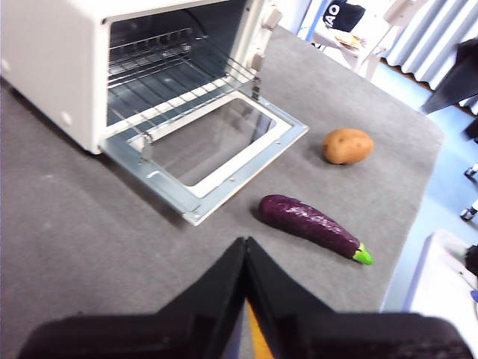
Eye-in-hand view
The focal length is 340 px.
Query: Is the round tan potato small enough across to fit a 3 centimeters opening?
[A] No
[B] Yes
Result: [A]
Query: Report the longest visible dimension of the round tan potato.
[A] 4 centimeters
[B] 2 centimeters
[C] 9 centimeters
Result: [C]
